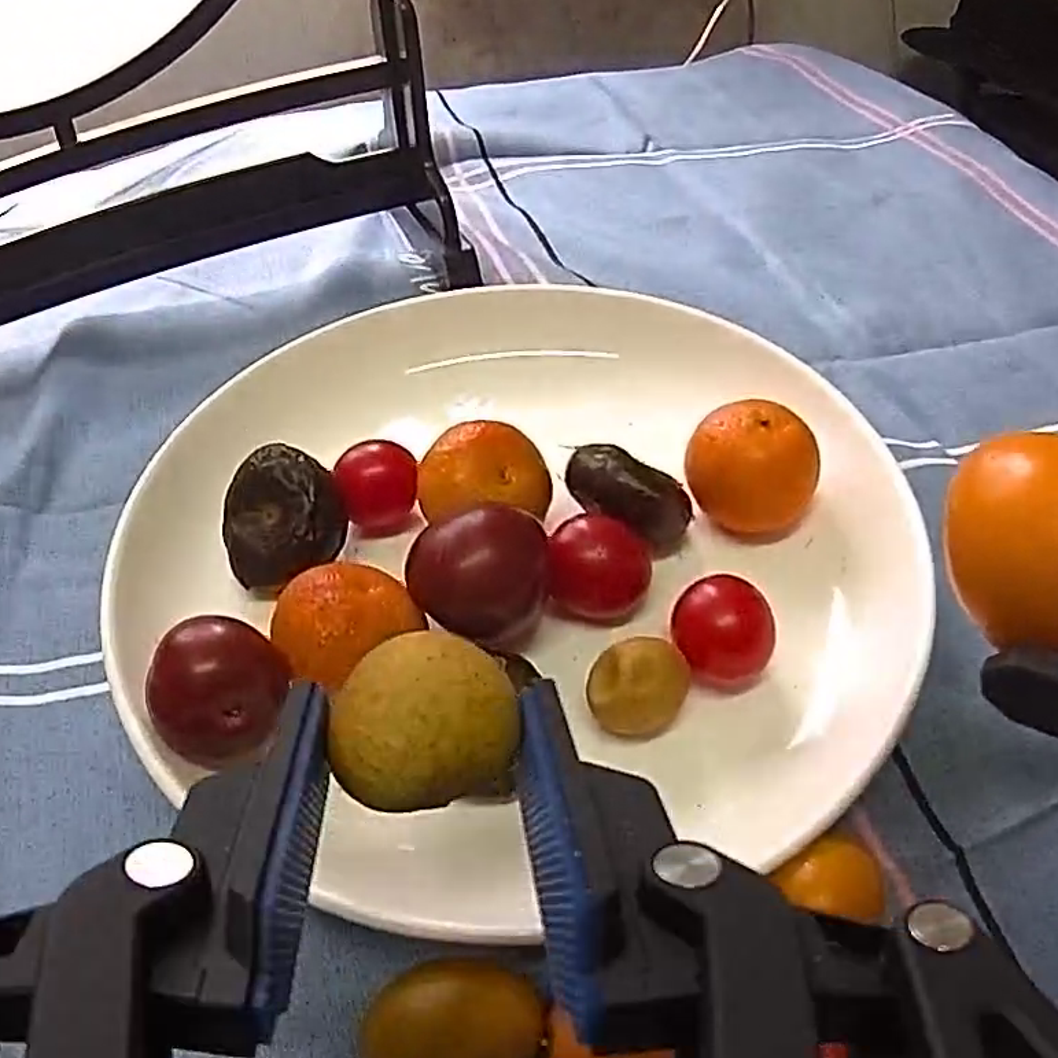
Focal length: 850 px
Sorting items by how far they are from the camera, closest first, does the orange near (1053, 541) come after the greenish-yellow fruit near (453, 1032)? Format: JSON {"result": "no"}
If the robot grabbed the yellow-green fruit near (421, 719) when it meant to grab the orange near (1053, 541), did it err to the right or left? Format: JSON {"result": "left"}
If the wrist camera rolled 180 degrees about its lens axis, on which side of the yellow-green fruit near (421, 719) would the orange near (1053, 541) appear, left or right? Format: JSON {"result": "left"}
